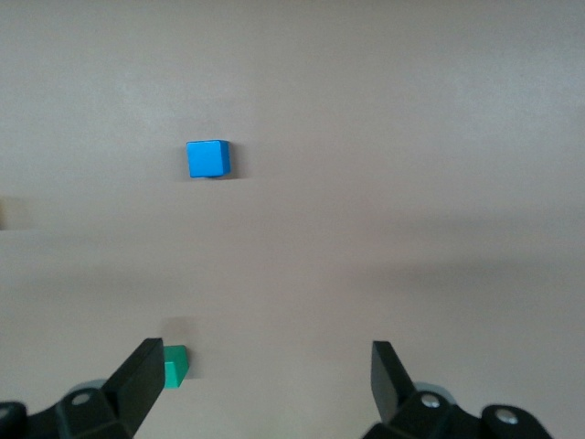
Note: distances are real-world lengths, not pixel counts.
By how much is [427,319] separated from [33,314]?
0.665 metres

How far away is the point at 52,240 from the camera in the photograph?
57.1cm

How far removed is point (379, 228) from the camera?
0.551m

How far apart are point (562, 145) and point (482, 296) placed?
257mm

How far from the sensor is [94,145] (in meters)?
0.538

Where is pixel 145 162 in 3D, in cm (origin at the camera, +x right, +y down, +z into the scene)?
(-22.9, -9.0, 54.1)

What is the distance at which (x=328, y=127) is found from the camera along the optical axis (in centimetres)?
52.3

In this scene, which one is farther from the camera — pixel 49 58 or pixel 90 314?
pixel 90 314

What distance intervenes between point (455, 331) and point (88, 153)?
2.143 ft

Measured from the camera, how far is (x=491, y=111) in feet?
1.677

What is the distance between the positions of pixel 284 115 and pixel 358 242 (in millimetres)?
225

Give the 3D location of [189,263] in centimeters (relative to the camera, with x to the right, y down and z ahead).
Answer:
(-17.0, 6.9, 57.2)

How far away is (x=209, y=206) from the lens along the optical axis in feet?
1.812

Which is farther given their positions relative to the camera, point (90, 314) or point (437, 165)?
point (90, 314)

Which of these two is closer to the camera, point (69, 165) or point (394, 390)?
point (394, 390)

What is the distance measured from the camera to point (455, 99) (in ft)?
1.671

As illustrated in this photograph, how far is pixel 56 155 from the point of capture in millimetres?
542

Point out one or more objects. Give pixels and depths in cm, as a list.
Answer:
- green cube [175, 366]: 57.1 cm
- blue cube [207, 158]: 49.0 cm
